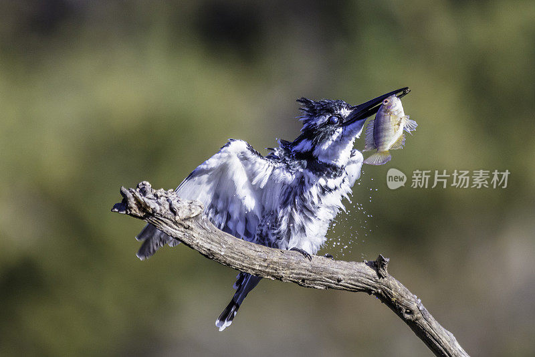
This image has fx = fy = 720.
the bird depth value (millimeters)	565
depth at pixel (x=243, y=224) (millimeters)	579
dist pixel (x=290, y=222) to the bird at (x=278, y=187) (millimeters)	30
